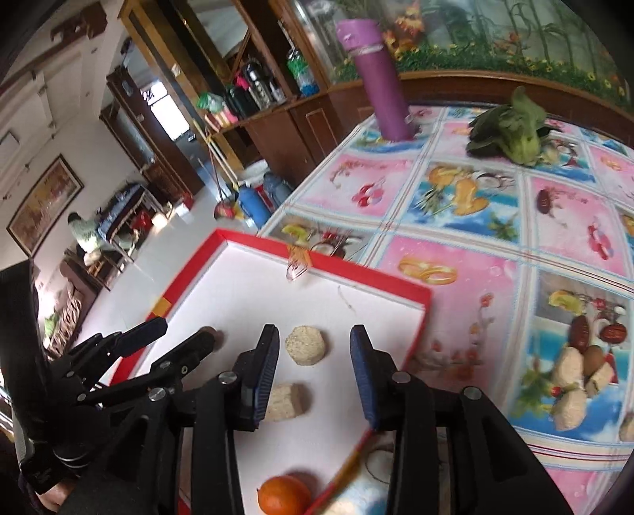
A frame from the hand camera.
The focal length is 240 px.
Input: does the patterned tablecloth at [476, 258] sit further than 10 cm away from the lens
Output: Yes.
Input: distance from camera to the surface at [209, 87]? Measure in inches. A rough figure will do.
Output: 56 in.
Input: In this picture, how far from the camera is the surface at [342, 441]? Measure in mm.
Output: 130 mm.
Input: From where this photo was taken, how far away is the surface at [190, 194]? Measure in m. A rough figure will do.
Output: 3.10 m.
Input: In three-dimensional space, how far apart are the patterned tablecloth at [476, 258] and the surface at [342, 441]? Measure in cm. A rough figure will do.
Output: 18 cm.
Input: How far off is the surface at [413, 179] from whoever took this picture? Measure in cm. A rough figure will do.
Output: 27 cm.
